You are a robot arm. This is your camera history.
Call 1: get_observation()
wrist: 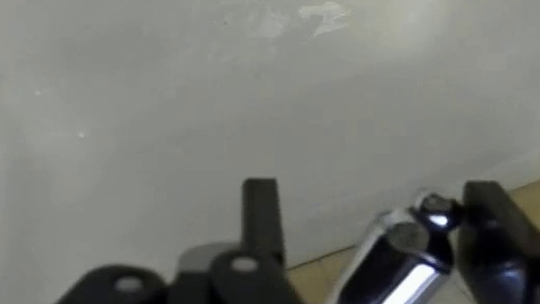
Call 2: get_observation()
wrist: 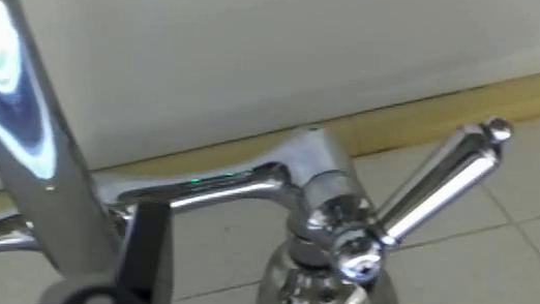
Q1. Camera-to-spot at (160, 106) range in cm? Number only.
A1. 50

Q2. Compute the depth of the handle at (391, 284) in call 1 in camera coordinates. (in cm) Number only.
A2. 17

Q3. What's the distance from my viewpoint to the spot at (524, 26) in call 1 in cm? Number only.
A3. 46

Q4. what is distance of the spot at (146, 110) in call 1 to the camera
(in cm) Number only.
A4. 51

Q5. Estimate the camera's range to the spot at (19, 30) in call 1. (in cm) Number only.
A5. 48

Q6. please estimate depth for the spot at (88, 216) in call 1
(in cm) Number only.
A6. 45

